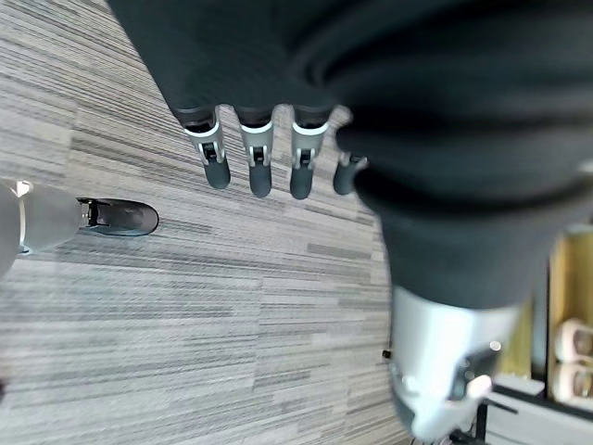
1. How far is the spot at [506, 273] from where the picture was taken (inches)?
The scene depth at the spot at [506, 273] is 2.5 inches.
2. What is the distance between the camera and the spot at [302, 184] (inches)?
The spot at [302, 184] is at a depth of 6.3 inches.
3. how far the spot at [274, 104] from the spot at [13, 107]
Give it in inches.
The spot at [274, 104] and the spot at [13, 107] are 24.8 inches apart.
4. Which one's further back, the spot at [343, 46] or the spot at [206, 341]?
From the camera's viewpoint, the farther of the spot at [343, 46] and the spot at [206, 341] is the spot at [206, 341].
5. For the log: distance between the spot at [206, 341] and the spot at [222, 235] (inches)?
The actual distance between the spot at [206, 341] and the spot at [222, 235] is close to 9.7 inches.
